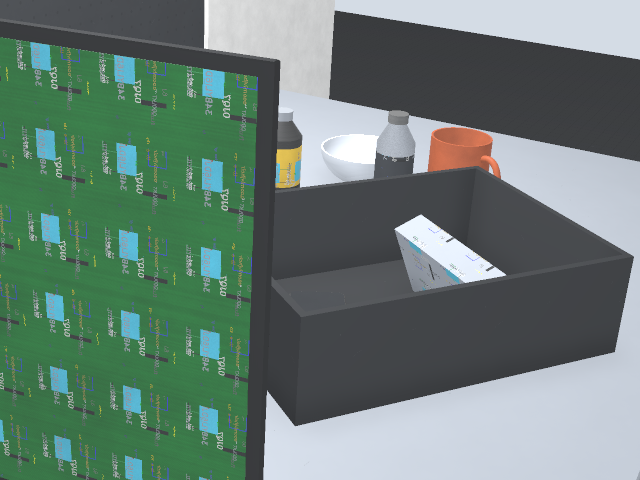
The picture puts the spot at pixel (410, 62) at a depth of 16.5 feet.
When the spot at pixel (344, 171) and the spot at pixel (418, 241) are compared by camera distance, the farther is the spot at pixel (344, 171).
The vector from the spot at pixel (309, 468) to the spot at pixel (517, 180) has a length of 2.8 feet.
